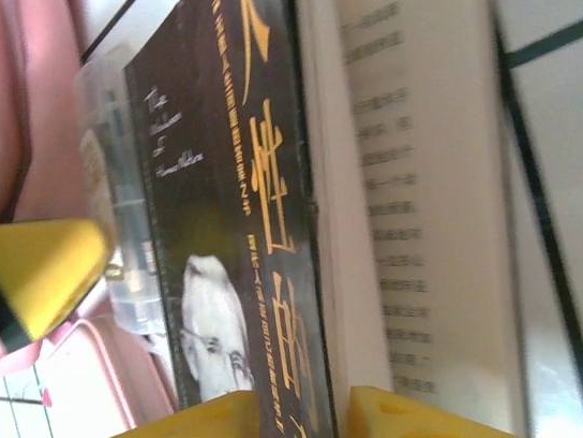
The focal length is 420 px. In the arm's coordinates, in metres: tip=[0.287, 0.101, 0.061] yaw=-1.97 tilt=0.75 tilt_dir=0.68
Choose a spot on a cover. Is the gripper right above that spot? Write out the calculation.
Cover: pixel (213, 83)
Where the gripper would land: (404, 346)
Gap right in the picture ≈ -0.038 m
Gap up in the picture ≈ 0.077 m
Picture right, in the arm's axes = (cos(yaw), sin(yaw)) = (cos(-1.97), sin(-1.97)) = (-0.389, -0.921)
Picture up, in the arm's axes = (-sin(yaw), cos(yaw)) = (0.921, -0.389)
Move = gap right * picture right + gap up * picture up = -0.038 * (-0.389, -0.921) + 0.077 * (0.921, -0.389) = (0.086, 0.005) m
Target = tip + move = (0.287, 0.101) + (0.086, 0.005) = (0.373, 0.106) m
Distance to move = sqrt(0.086^2 + 0.005^2) = 0.086 m
Lined up (within 0.02 m)? 0.086 >= 0.02, so no
